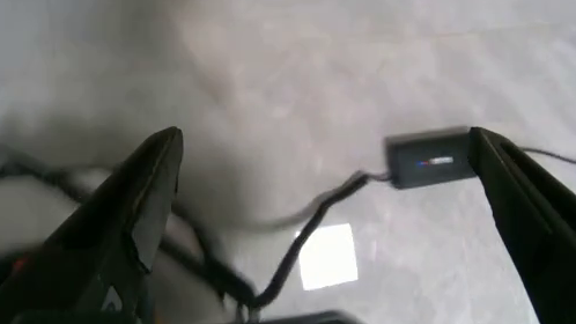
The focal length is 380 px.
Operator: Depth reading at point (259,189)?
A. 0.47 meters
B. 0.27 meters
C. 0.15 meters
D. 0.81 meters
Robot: D.
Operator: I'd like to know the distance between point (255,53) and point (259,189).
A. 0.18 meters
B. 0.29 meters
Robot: B.
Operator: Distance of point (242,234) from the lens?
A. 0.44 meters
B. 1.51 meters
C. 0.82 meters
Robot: C.
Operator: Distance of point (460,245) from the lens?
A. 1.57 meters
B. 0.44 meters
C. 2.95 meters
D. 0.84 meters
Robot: D.
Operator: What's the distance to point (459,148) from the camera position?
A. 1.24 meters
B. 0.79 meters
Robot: B.
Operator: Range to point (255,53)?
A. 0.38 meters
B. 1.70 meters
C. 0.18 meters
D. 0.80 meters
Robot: D.
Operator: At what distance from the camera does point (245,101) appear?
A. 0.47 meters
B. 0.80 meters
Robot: B.
